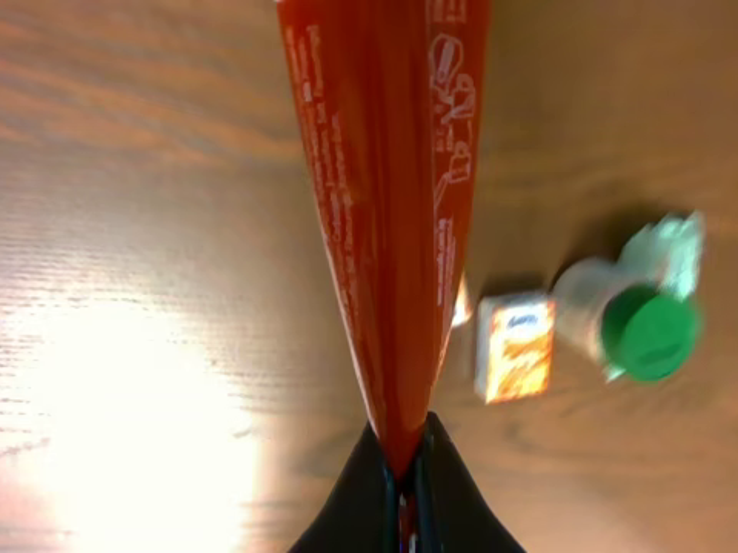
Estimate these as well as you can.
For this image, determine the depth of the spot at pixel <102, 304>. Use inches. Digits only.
12.0
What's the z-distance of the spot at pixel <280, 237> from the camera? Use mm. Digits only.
322
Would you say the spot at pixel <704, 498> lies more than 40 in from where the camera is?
No.
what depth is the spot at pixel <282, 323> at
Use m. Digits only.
0.339
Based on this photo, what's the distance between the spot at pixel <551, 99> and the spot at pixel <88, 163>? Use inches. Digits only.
11.7
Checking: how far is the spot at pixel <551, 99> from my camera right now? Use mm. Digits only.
344
